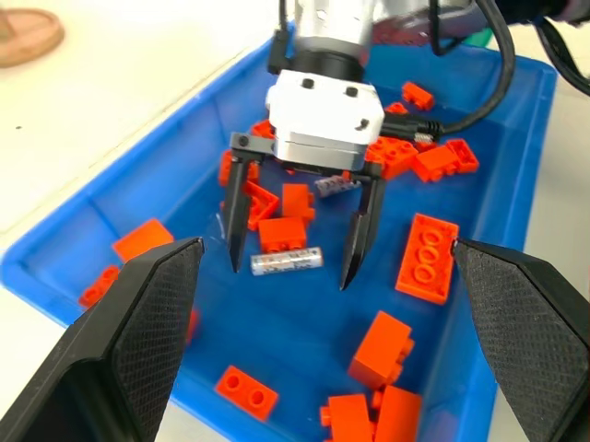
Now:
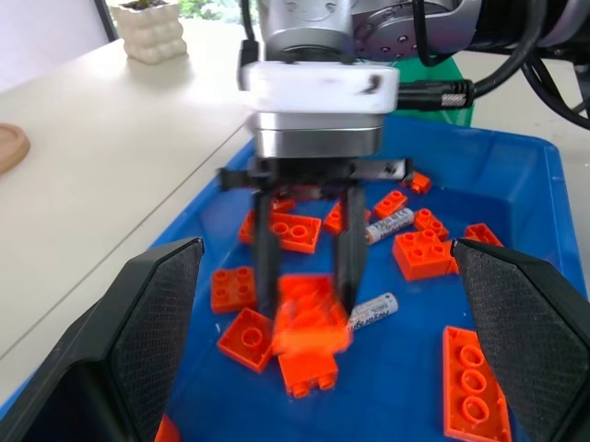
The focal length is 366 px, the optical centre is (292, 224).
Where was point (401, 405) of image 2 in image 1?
[366, 267]
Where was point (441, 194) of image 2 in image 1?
[441, 112]
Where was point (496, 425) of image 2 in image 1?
[438, 285]
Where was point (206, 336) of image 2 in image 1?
[213, 202]
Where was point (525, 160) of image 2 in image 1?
[526, 84]
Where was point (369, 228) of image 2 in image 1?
hidden
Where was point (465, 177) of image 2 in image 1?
[467, 97]
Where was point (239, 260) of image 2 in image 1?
hidden
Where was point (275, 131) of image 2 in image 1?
moved
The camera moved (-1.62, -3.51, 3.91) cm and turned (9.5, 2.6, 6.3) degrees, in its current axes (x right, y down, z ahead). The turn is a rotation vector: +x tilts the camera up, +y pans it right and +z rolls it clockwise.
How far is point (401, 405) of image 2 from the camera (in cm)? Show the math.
Match in image 1: (366, 267)
Lens distortion: small
With the camera's turn undone = (366, 267) rotated by (-9.5, -2.6, -6.3) degrees = (359, 322)
Parallax in y = 322 - 405 = -83 px
Pixels from centre = 322 - 224 = 98 px
Depth = (focal length × move down - pixels from centre × move ahead) / parallax = (366 × (-3.51) - 98 × 3.91) / (-83) = (-1284.66 - 383.18) / (-83) = -1667.84 / (-83) = 20.1 cm
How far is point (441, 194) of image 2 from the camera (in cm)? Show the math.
Match in image 1: (441, 112)
Lens distortion: small
With the camera's turn undone = (441, 112) rotated by (-9.5, -2.6, -6.3) degrees = (408, 163)
Parallax in x = 408 - 441 = -33 px
Pixels from centre = 408 - 292 = 116 px
Depth = (focal length × move right - pixels from centre × move ahead) / parallax = (366 × (-1.62) - 116 × 3.91) / (-33) = (-592.92 - 453.56) / (-33) = -1046.48 / (-33) = 31.7 cm
